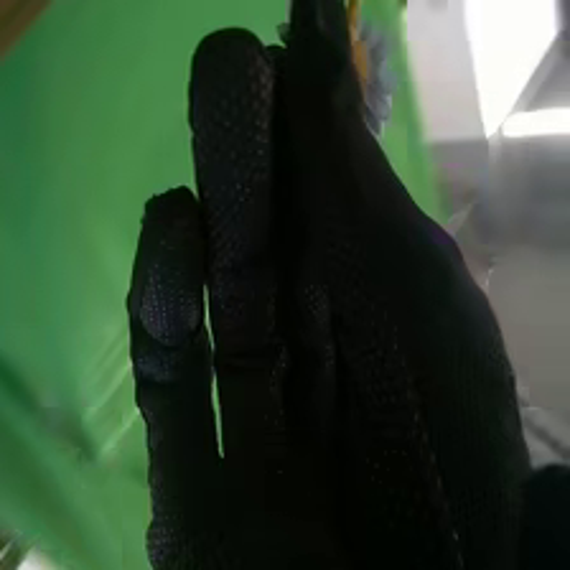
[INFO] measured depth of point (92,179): 12.9 inches
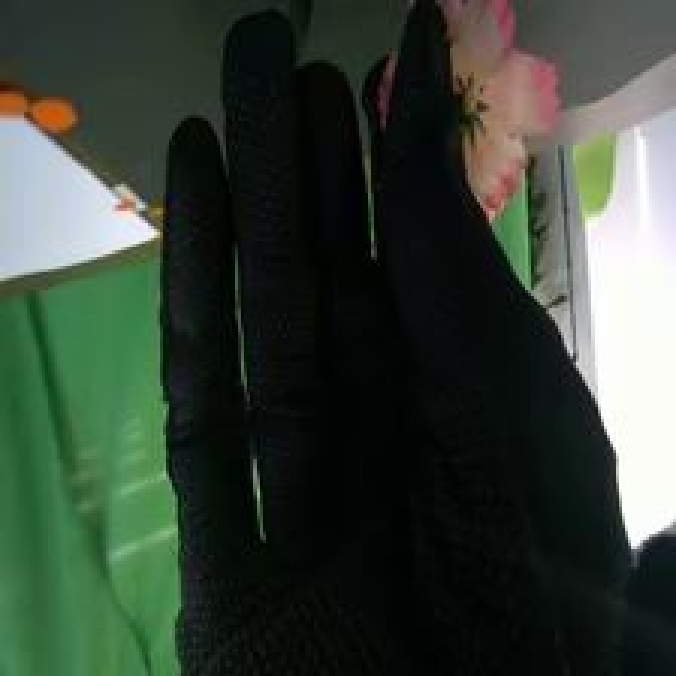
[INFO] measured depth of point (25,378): 40.2 inches
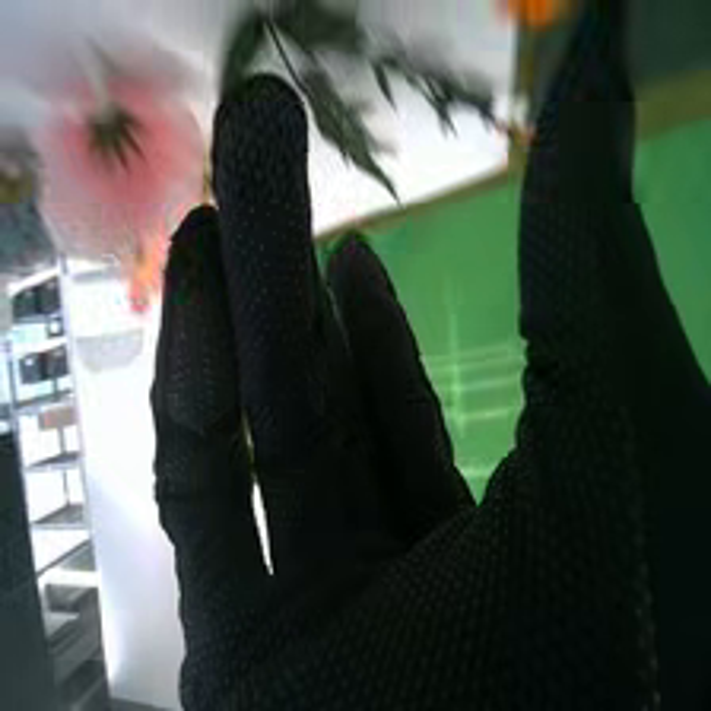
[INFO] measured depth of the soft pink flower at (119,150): 4.6 inches
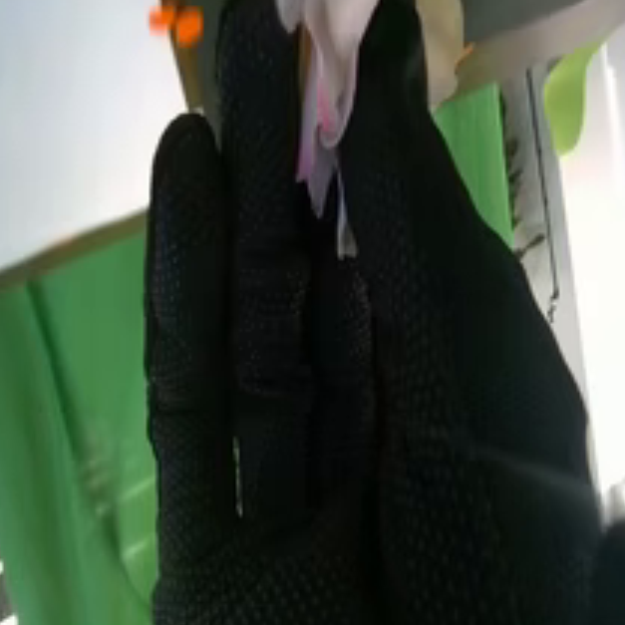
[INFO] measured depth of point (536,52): 17.1 inches
